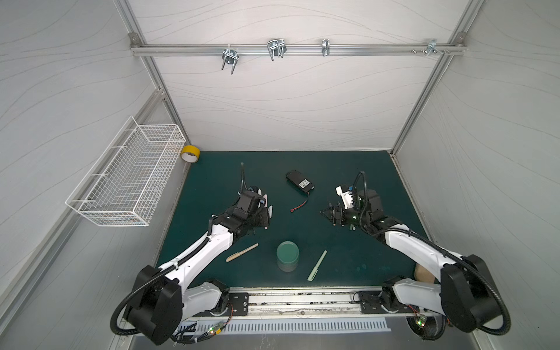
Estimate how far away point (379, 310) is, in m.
0.739
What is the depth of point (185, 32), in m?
0.798
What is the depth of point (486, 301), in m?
0.424
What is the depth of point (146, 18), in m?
0.771
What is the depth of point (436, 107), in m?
0.948
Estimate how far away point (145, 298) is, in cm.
43.2
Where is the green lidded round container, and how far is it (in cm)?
(287, 252), 76.8 cm
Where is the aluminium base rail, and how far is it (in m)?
(263, 302), 0.763 m
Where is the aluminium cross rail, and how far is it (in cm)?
(136, 50), 78.8 cm
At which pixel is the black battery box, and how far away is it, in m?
(294, 175), 1.106 m
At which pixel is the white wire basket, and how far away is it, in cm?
(127, 184), 69.8 cm
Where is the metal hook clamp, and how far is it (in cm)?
(276, 47), 78.6 cm
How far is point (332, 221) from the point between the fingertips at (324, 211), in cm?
8.8
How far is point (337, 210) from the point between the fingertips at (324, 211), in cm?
9.0
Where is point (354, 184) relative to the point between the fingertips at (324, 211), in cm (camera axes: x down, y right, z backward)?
-11.3, 9.0, 9.5
